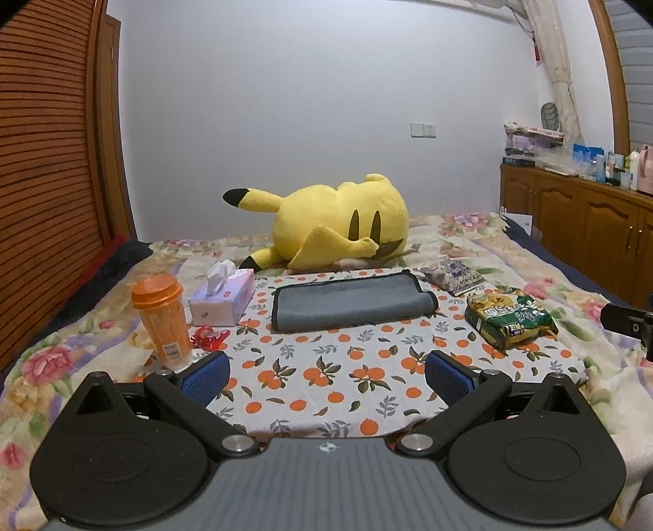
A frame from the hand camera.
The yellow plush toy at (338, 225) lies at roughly 812 mm from the camera.
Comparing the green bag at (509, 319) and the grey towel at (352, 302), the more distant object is the grey towel.
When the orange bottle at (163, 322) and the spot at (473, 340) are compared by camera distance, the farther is the spot at (473, 340).
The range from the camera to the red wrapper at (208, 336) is 493 mm.
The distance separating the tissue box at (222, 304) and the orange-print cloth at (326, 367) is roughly 232 mm.
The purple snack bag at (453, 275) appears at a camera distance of 638 mm.
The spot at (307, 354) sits 463 mm from the camera.
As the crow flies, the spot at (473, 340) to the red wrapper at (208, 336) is 448 mm.
